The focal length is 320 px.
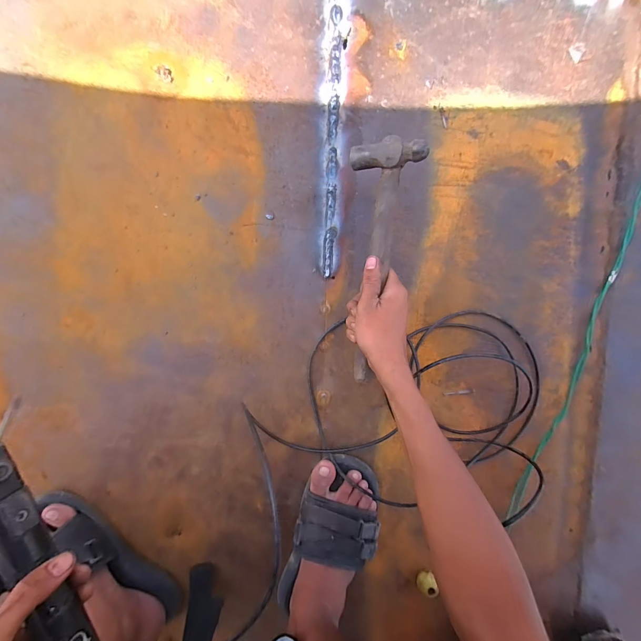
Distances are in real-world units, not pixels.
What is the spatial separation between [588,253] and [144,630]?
0.829 m

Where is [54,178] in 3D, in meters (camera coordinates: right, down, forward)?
(-0.363, -0.194, 0.437)

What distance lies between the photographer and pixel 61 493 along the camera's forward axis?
0.470 meters

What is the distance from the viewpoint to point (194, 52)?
43.1 centimetres

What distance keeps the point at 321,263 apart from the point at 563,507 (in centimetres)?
54.1

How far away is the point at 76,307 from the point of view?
0.456m

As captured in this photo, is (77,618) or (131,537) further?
(131,537)

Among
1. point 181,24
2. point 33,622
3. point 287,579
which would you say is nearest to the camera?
point 33,622

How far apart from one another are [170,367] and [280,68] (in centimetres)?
44.6

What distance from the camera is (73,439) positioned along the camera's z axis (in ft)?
1.543

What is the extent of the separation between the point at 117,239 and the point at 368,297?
0.363 m

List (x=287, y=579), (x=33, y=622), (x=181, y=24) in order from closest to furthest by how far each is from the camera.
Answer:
(x=33, y=622), (x=181, y=24), (x=287, y=579)

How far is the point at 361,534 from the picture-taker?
0.441 meters

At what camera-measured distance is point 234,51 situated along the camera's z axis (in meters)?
0.430

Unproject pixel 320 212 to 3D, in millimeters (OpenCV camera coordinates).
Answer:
(0, -153, 452)

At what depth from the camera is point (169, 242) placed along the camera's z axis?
457mm

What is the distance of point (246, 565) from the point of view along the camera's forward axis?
0.501m

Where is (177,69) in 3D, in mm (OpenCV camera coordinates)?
(-194, -340, 434)

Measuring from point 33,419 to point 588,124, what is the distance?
895 millimetres

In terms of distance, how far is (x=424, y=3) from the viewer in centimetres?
43.2

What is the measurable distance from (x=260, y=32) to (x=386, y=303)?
402 mm

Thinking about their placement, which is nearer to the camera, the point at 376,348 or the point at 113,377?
the point at 376,348
